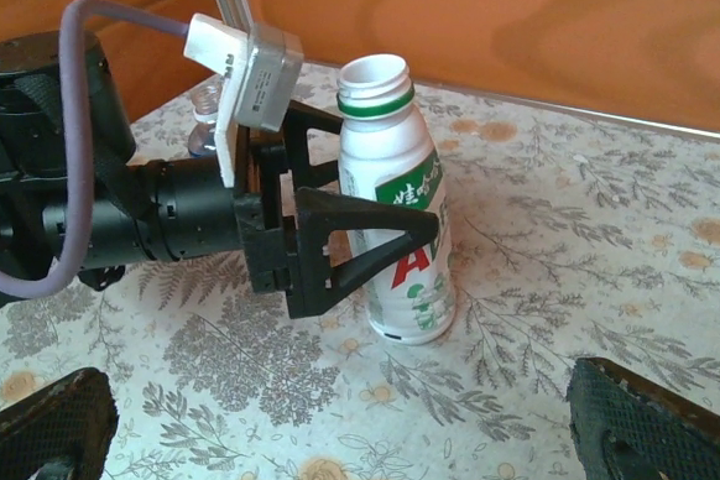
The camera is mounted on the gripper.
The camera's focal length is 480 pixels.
Query: distance left right from fingers to the white bottle at pixel [389, 165]?
Result: Right by 2.7 cm.
Query: Question for the scene: gripper goes 8 cm ahead in its facing direction — is the white bottle at pixel [389, 165] still beyond it? Write 1 for yes and 0 for no.
Result: 1
